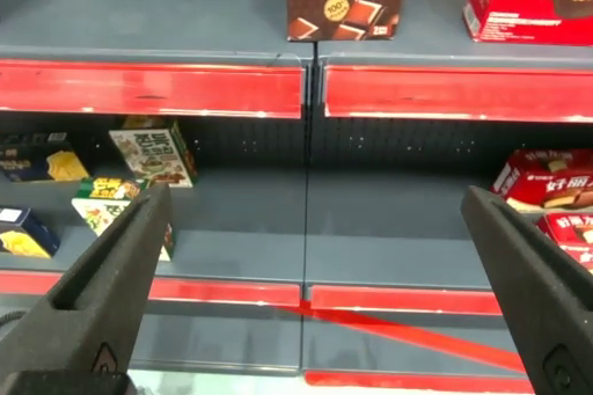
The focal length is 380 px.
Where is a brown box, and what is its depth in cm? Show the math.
Location: (323, 19)
Edge pixels: (287, 20), (397, 20)
Size in the image = 397 − 287 = 110 px
Physical size ≈ 9.1 cm
Depth = focal length × physical size / size in the image = 380 × 9.1 / 110 = 31.4 cm
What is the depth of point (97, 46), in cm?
31.3
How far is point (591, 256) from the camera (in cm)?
57.4
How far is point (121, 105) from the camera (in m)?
0.324
